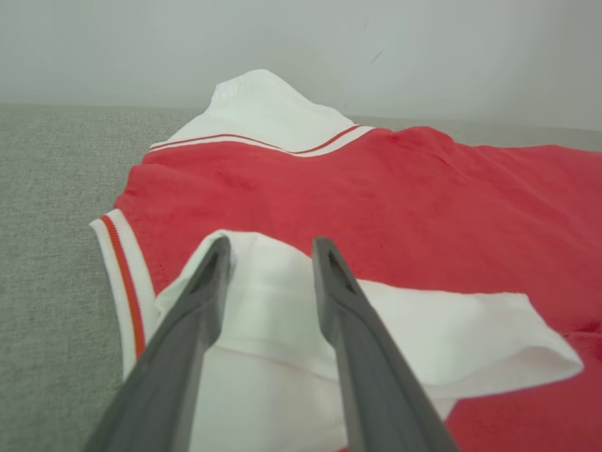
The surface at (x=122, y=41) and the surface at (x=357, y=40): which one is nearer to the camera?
the surface at (x=122, y=41)

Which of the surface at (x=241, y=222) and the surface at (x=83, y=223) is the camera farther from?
the surface at (x=241, y=222)

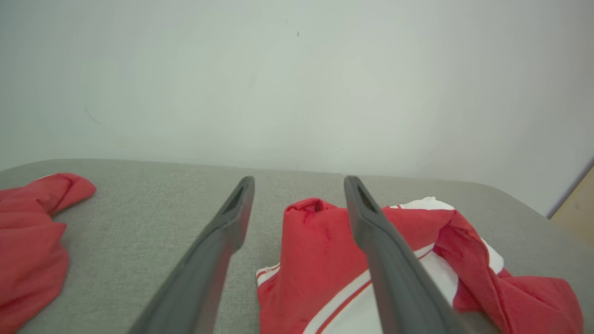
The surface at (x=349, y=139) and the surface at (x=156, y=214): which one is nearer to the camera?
the surface at (x=156, y=214)

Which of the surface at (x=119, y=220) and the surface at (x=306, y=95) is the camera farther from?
the surface at (x=306, y=95)

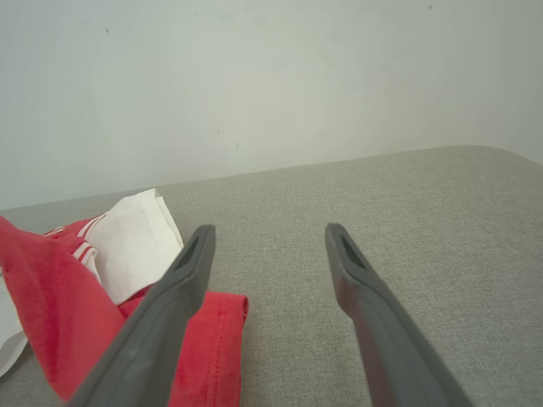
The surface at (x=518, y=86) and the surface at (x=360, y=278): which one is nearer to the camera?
the surface at (x=360, y=278)

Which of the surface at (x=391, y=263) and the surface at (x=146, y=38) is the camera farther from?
the surface at (x=146, y=38)

